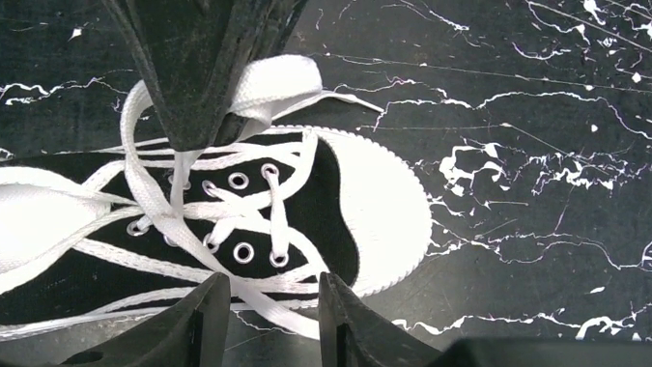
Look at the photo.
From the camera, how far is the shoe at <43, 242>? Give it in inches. 6.3 inches.
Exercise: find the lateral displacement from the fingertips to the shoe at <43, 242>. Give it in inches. Left: 3.5 inches.
